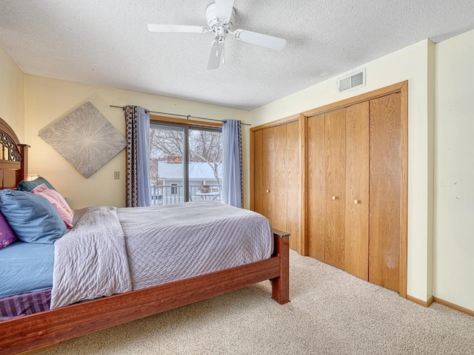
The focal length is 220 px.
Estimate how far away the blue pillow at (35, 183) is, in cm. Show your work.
Edges: (16, 189), (53, 186)
Physical span ≈ 33.2 cm
Span in pixels = √((53 - 16)² + (189 - 186)²) = 37 px
Distance = focal length · physical span / span in pixels = 220 · 33.2 / 37 = 197.4 cm
